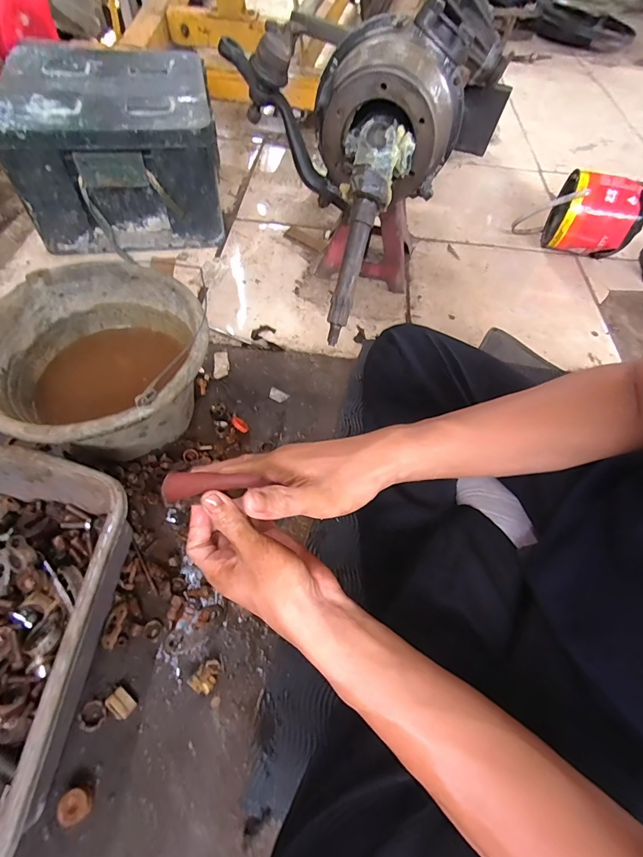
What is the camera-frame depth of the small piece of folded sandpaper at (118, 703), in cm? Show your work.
Edges: (110, 694), (130, 715)
Actual span parallel to the image plane ~ 3.1 cm
Span in the image = sqrt((130 - 110)**2 + (715 - 694)**2) = 29 px
Focal length ~ 390 px
Depth = focal length * actual span / span in the image = 390 * 3.1 / 29 = 41.7 cm
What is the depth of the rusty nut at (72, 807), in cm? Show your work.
Edges: (73, 787), (73, 827)
Actual span parallel to the image plane ~ 3.7 cm
Span in the image = 827 - 787 = 40 px
Depth = focal length * actual span / span in the image = 390 * 3.7 / 40 = 36.1 cm
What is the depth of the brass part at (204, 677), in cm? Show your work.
Edges: (218, 661), (193, 691)
Actual span parallel to the image plane ~ 4.3 cm
Span in the image = sqrt((218 - 193)**2 + (691 - 661)**2) = 39 px
Depth = focal length * actual span / span in the image = 390 * 4.3 / 39 = 43.0 cm
